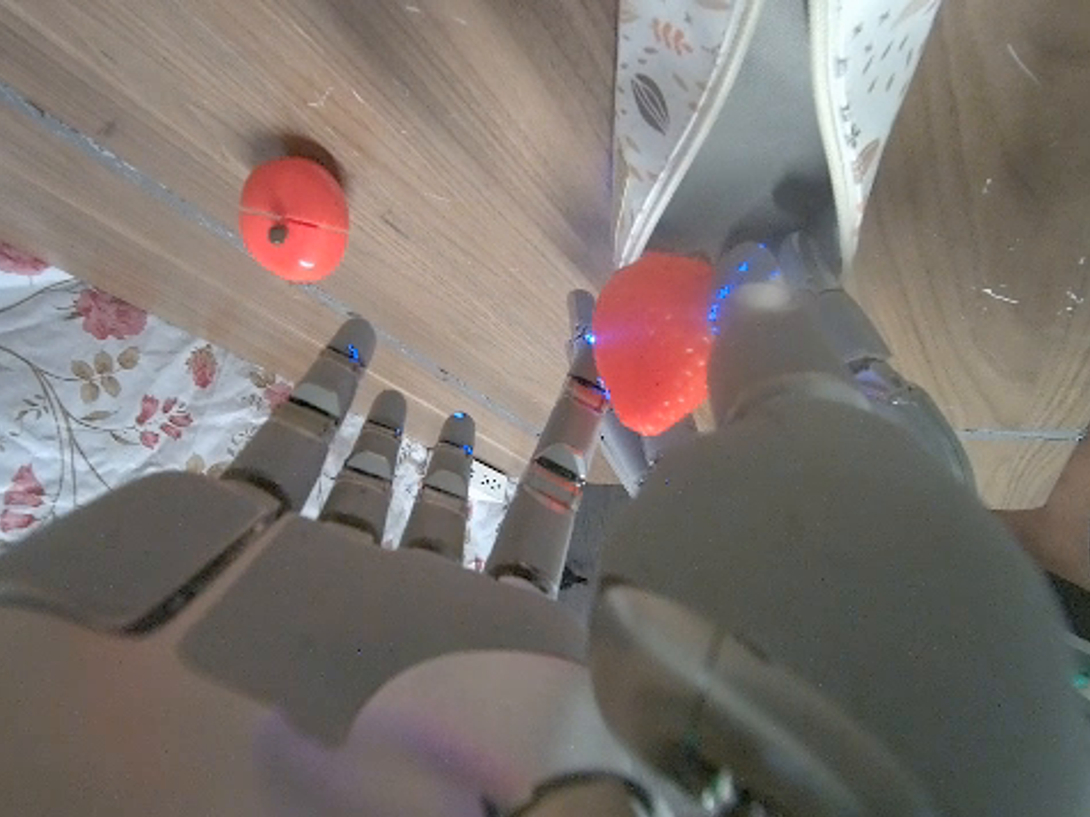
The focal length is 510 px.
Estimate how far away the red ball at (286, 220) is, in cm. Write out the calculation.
Physical size ≈ 5.4 cm
Edge pixels: (239, 220), (347, 220)
Size in pixels = 347 − 239 = 108 px
Depth = focal length × physical size / size in pixels = 510 × 5.4 / 108 = 25.5 cm
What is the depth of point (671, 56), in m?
0.166
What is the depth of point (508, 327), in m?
0.400
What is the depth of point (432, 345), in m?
0.466
